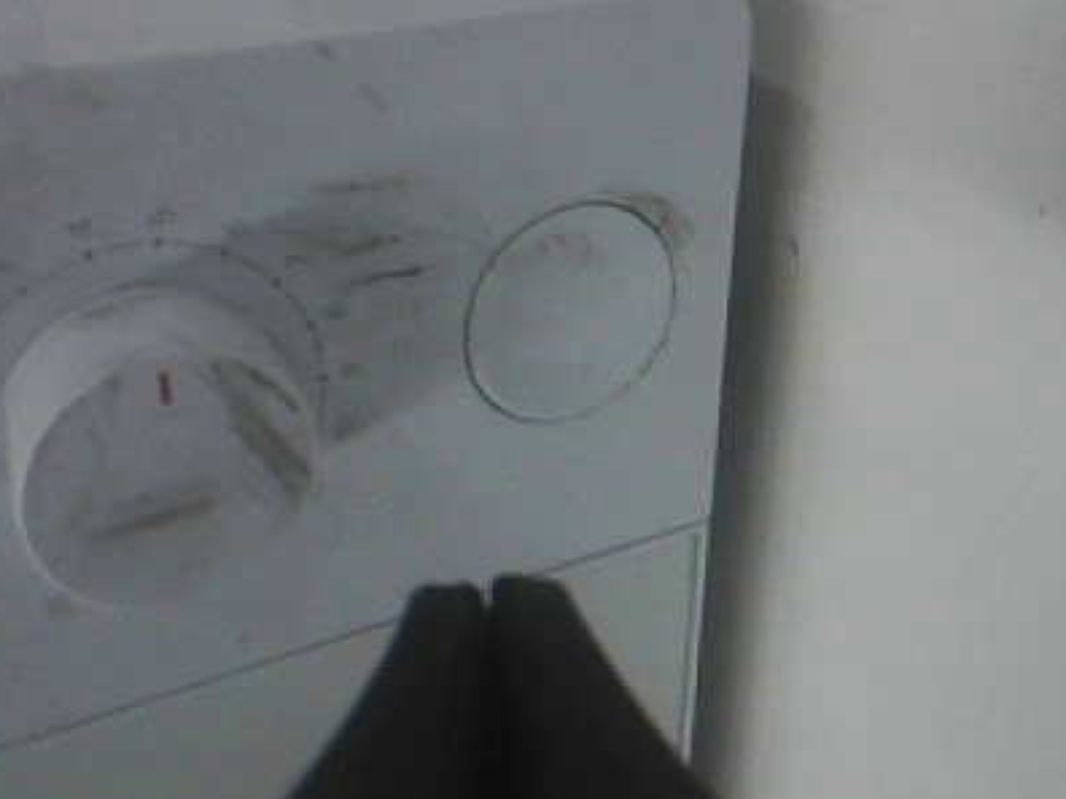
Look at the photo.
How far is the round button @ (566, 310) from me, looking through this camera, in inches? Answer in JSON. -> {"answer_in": 7.8}
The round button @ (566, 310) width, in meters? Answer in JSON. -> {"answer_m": 0.035}
